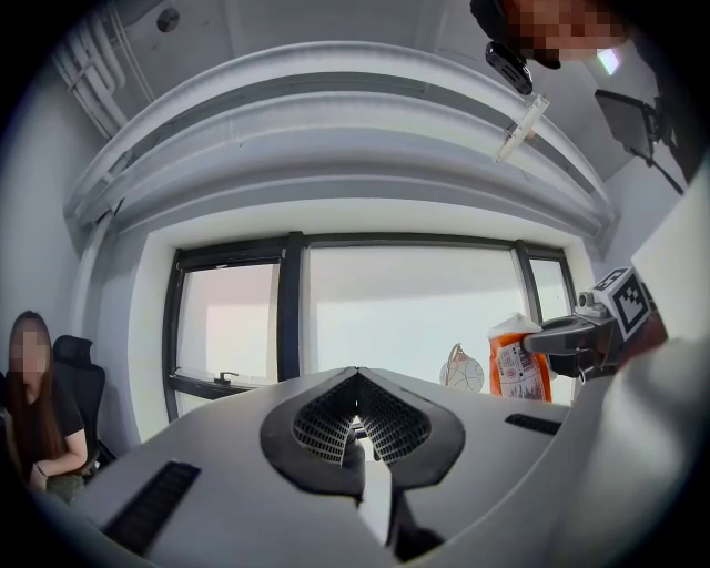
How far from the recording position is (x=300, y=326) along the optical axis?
31.38 inches

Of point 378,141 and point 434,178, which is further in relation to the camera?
point 434,178

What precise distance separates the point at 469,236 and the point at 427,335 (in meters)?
0.76

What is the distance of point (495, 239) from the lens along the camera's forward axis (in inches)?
41.19

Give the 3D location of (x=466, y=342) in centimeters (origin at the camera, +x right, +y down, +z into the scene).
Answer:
(68.9, 35.0, 89.7)

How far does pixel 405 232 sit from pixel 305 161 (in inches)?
27.20

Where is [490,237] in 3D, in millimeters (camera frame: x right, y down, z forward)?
(1030, -364, 1042)

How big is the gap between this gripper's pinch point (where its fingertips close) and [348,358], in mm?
818

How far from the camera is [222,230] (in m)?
0.78

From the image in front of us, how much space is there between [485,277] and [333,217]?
1096 mm

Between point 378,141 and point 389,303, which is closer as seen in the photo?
point 378,141

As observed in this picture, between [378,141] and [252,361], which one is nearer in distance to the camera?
[378,141]

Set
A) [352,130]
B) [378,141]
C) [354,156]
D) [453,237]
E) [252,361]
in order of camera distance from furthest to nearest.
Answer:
[453,237] > [252,361] > [354,156] > [378,141] > [352,130]

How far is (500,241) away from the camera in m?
1.05

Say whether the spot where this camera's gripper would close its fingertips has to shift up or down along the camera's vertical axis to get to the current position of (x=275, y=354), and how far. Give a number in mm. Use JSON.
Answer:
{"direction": "down", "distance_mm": 311}

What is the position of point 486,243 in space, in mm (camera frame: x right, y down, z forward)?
(967, -312, 1030)

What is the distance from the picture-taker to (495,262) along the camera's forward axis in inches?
41.57

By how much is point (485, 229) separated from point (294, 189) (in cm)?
118.3

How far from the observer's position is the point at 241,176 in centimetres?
70.9

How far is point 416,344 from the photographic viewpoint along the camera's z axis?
88.4 cm

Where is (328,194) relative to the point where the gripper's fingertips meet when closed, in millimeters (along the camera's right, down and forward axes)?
(-124, -461, 580)

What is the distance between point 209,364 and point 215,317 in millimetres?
297

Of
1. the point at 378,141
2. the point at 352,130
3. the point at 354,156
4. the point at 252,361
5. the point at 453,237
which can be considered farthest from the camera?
the point at 453,237

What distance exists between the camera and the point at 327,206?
72.5 cm

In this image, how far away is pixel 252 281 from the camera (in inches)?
35.36

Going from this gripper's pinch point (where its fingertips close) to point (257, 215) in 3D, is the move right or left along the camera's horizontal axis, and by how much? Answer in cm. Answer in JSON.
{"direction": "left", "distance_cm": 48.5}

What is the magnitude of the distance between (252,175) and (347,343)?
104.2cm
